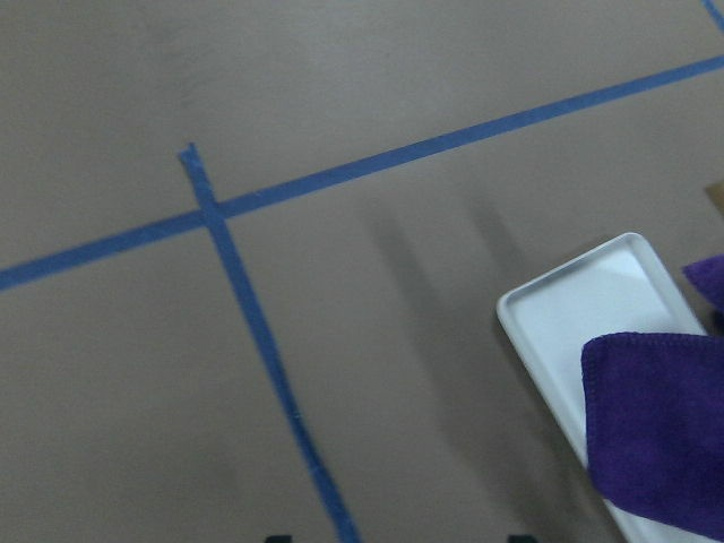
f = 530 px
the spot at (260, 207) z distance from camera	281 millimetres
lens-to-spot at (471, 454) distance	267 millimetres
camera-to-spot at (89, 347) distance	247 millimetres
